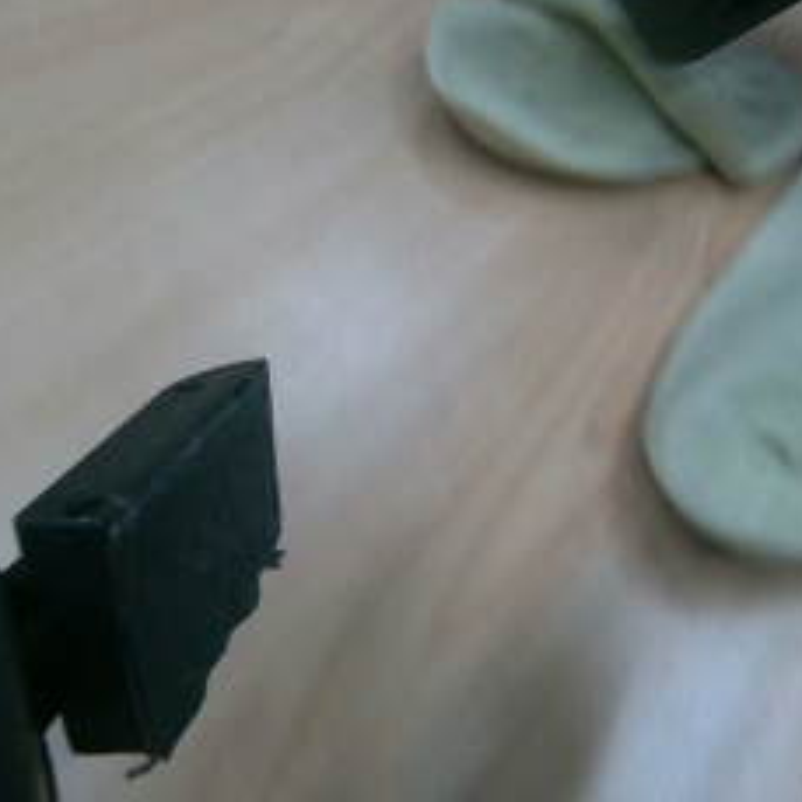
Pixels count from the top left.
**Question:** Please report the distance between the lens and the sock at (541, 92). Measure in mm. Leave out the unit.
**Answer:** 202

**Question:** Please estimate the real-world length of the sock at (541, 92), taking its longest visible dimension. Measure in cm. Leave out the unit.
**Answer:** 7.7

